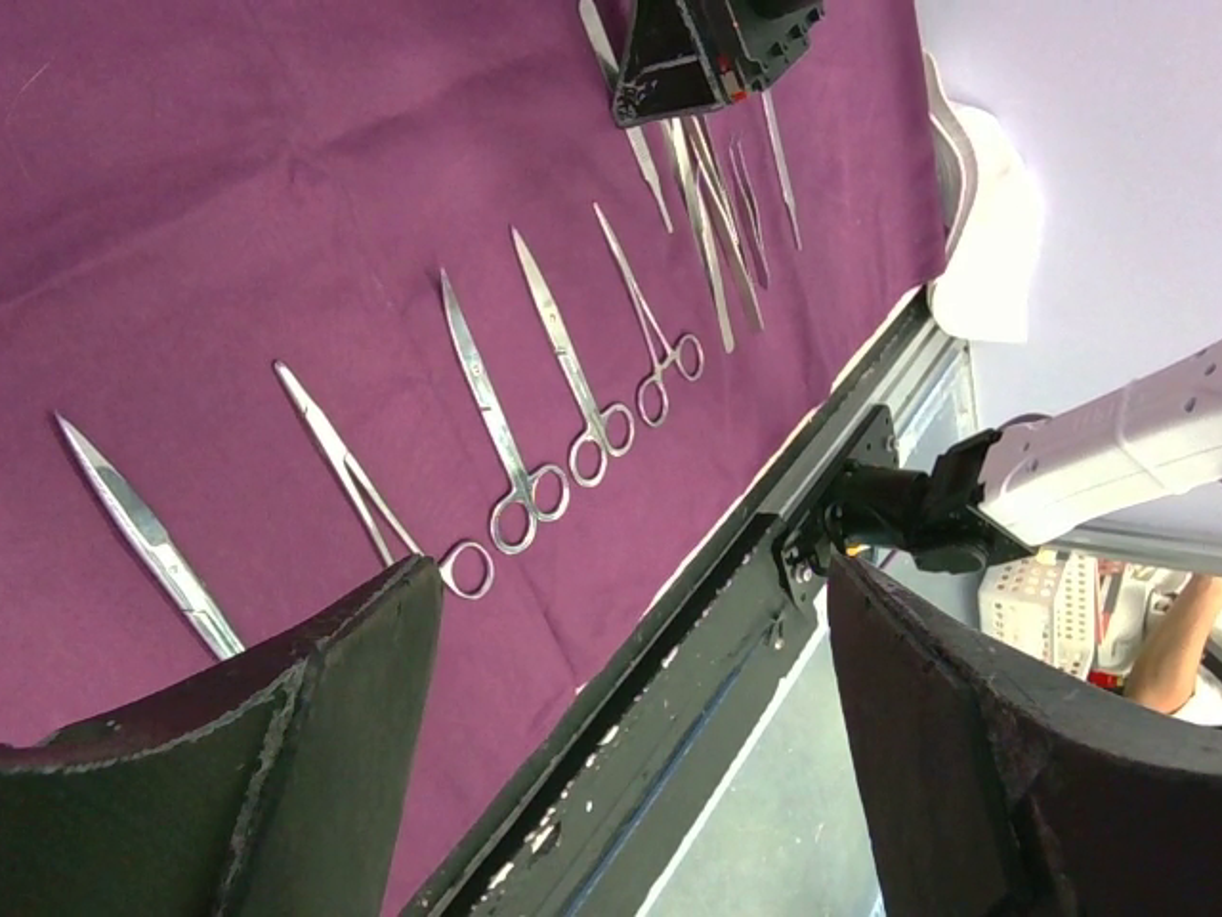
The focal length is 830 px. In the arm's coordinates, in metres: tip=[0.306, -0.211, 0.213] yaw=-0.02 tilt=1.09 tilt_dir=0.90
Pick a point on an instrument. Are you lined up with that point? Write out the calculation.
Instrument: pixel (136, 520)
Where the gripper would land, going straight down: (189, 485)
Gap right in the image ≈ -0.017 m
Gap up in the image ≈ -0.010 m
Image right, in the arm's axes = (cos(yaw), sin(yaw)) = (cos(-0.02), sin(-0.02)) = (1.000, -0.020)
Image up, in the arm's axes = (-sin(yaw), cos(yaw)) = (0.020, 1.000)
Move = gap right · image right + gap up · image up = -0.017 · (1.000, -0.020) + (-0.010) · (0.020, 1.000) = (-0.017, -0.010) m
Goal = tip + move = (0.306, -0.211) + (-0.017, -0.010) = (0.289, -0.221) m
Distance to move = √((-0.017)² + (-0.010)²) = 0.01972 m
Lined up (within 0.02 m)? 0.01972 < 0.02, so yes
